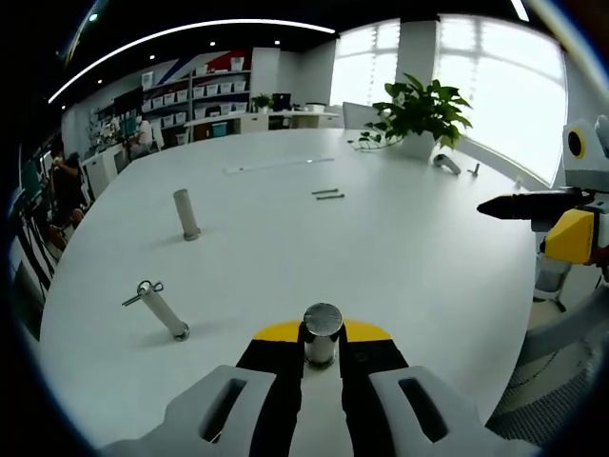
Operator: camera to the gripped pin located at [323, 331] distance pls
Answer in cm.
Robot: 9.4 centimeters.
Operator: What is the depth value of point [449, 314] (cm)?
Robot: 16.5 centimeters.
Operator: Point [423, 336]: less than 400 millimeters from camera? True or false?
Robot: True.
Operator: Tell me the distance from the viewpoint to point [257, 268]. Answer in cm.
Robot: 20.3 centimeters.
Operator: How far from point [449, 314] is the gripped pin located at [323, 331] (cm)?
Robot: 15.6 centimeters.
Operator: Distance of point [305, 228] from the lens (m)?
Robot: 0.267 meters.
